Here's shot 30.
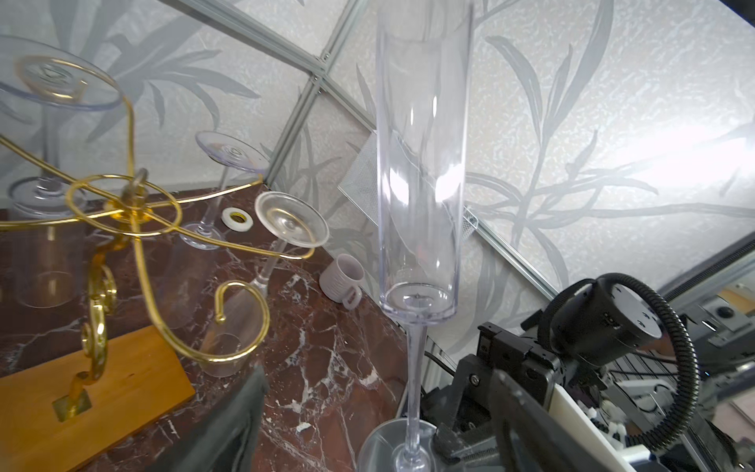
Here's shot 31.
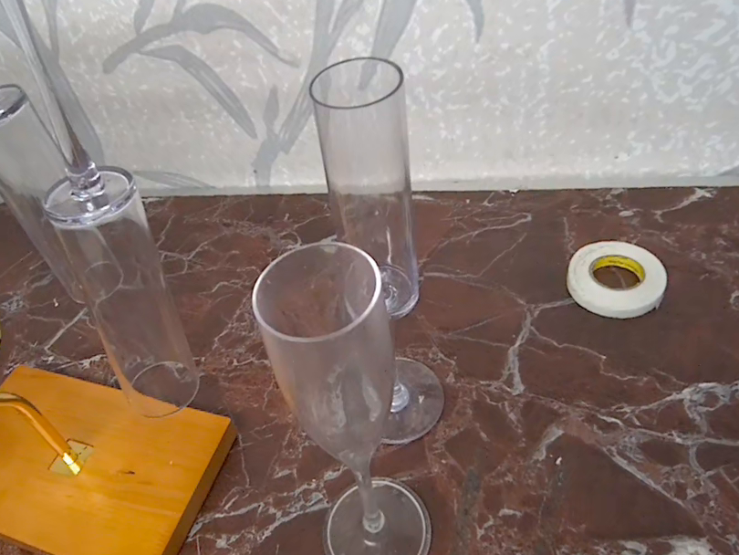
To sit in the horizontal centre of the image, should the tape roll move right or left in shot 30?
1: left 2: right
2: right
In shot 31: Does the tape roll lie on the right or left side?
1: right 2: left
1: right
